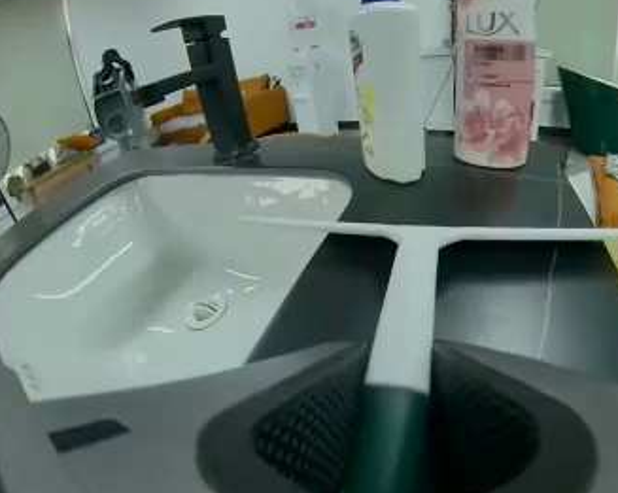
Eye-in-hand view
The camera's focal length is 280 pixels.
[request] What distance is the spot at pixel column 273, row 29 from the camera at? Measure in meters. Use a full sentence.
[reply] The estimated depth of the spot at pixel column 273, row 29 from the camera is 2.55 metres.
[request] distance from camera to the spot at pixel column 326, row 29? Measure in meters. Use a full sentence.
[reply] The distance between the lens and the spot at pixel column 326, row 29 is 2.26 metres.
[request] Give me the depth of the spot at pixel column 554, row 59. Measure in meters. Use a full sentence.
[reply] Along the camera's viewing axis, the spot at pixel column 554, row 59 is 1.49 metres out.
[request] What is the depth value of the spot at pixel column 305, row 27? Measure in meters. Use a full sentence.
[reply] The picture puts the spot at pixel column 305, row 27 at a depth of 2.12 metres.
